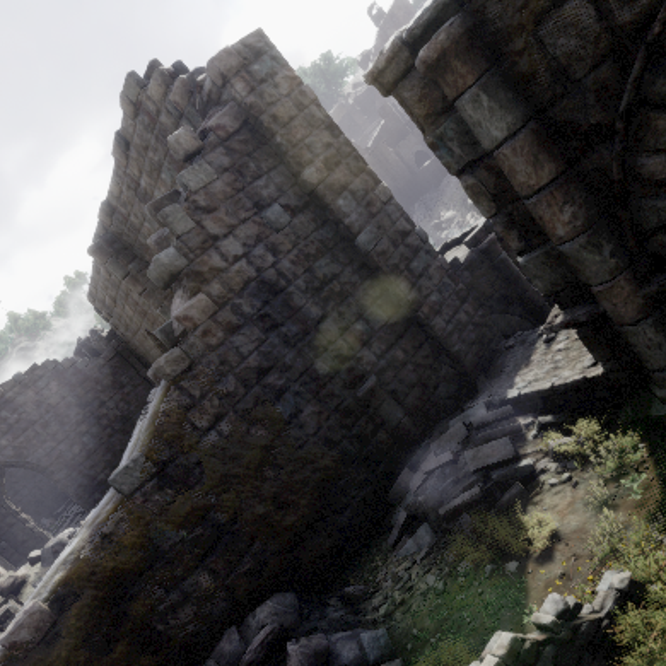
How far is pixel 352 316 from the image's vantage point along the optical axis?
10.0 m

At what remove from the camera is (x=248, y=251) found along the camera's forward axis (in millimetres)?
9489

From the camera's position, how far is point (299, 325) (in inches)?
377

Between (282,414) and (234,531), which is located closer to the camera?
(234,531)

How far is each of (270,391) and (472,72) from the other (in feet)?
18.3

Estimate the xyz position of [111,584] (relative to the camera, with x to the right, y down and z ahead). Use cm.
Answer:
(-286, 333, 742)

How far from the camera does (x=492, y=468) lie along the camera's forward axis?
7.85 meters

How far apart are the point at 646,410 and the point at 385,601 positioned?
4.37 meters

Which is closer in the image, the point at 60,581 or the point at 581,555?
the point at 581,555

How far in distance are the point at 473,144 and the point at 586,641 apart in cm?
513

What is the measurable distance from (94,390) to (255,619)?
69.3 feet

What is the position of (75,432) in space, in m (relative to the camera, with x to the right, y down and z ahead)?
(-11.14, 4.51, 25.68)

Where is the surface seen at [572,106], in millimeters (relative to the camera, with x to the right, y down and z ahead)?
(2389, -2234, 5308)

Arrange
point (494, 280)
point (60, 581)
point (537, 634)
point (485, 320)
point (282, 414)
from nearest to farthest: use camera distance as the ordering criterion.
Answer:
point (537, 634) → point (60, 581) → point (282, 414) → point (485, 320) → point (494, 280)

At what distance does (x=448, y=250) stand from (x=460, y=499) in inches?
301

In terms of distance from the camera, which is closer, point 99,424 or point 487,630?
point 487,630

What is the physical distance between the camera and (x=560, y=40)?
16.5 ft

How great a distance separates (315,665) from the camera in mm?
6320

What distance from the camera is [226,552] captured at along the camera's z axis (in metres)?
8.13

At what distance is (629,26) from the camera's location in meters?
4.64

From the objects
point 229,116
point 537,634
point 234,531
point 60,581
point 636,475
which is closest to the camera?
point 537,634

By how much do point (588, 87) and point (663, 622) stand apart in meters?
4.78

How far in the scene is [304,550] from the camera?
848 centimetres
